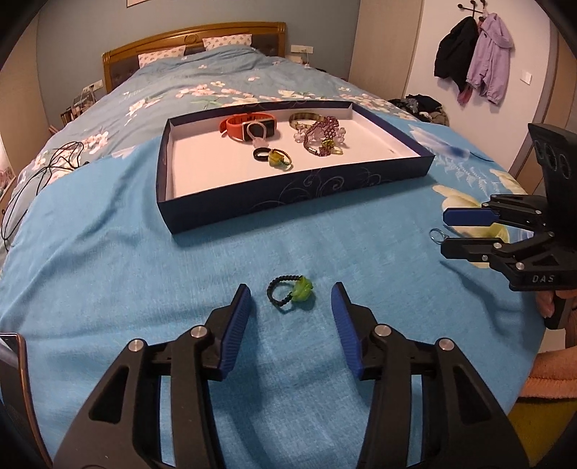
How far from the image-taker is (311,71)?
3.704 feet

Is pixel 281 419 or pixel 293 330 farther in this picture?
pixel 293 330

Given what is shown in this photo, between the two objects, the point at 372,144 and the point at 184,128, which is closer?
the point at 184,128

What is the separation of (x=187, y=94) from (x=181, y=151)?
1.494ft

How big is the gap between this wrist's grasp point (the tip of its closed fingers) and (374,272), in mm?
62

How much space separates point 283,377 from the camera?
0.323 feet

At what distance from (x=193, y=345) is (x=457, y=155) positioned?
47.9 cm

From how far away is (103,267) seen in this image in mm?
125

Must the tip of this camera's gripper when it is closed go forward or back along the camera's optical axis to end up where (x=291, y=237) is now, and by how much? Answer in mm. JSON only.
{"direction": "forward", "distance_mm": 31}

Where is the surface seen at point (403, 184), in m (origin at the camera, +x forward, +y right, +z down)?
(0.225, 0.127, -0.054)

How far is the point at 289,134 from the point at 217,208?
171 mm

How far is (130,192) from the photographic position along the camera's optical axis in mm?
179

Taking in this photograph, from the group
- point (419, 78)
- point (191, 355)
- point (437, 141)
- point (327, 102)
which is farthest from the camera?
point (419, 78)

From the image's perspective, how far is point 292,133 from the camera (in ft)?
0.908

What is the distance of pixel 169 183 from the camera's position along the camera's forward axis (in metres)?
0.179

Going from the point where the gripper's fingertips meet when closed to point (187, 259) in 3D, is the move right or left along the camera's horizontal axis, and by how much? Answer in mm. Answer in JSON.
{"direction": "left", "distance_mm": 71}

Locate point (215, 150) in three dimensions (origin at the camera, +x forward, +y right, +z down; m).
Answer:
(0.236, -0.088, -0.096)

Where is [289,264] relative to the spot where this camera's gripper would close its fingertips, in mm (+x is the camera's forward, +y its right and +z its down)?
(16, -1, -14)

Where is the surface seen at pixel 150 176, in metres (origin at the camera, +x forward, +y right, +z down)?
(0.196, -0.149, -0.059)

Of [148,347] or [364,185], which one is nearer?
[148,347]

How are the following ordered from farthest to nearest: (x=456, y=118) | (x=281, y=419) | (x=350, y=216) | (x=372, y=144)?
(x=456, y=118), (x=372, y=144), (x=350, y=216), (x=281, y=419)

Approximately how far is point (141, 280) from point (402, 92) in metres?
2.293

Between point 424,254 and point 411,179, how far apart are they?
0.380 feet

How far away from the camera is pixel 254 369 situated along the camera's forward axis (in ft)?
0.327

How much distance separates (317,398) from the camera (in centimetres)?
9.2

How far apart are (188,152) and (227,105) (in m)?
0.333

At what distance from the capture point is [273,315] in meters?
0.122
